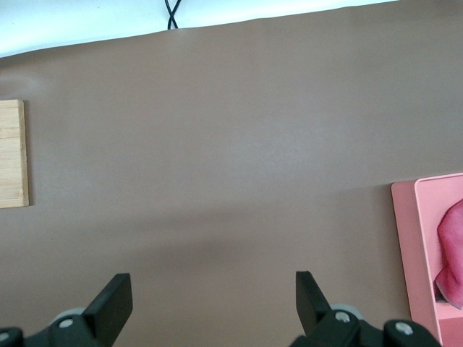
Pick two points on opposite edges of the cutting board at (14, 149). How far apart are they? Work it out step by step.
True span ~ 23.4 cm
Edge pixels: (14, 100), (14, 206)
Span in the image = 206 - 100 = 106 px
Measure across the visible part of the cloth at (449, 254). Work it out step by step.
True span ~ 19.0 cm
Edge pixels: (449, 210), (449, 302)
Span in the image = 302 - 210 = 92 px
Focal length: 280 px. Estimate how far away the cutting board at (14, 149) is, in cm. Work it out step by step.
Depth = focal length * true span / span in the image = 280 * 23.4 / 106 = 61.8 cm
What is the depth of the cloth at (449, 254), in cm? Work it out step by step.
Depth = focal length * true span / span in the image = 280 * 19.0 / 92 = 57.8 cm
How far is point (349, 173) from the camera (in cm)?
60.0
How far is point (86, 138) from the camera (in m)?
0.622
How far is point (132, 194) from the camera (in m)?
0.616
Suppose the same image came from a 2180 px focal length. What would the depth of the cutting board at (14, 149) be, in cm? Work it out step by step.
Depth = focal length * true span / span in the image = 2180 * 23.4 / 106 = 481.2 cm
